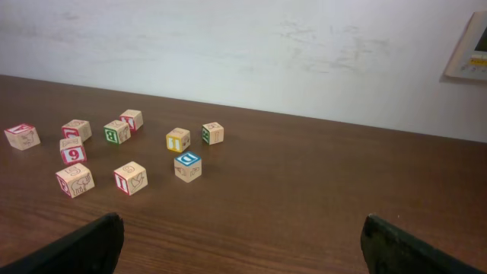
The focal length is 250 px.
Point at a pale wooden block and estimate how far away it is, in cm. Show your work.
Position in the image: (131, 174)
Endpoints: (117, 185), (145, 170)
Size in pixels = √((145 - 117)² + (185 - 170)²) = 32 px
Actual size ≈ 4.3 cm
Depth = focal length · actual size / size in pixels = 250 · 4.3 / 32 = 33.6 cm
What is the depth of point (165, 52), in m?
0.609
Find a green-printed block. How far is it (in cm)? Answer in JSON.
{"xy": [110, 133], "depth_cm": 43.8}
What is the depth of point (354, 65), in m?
0.550
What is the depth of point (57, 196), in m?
0.324
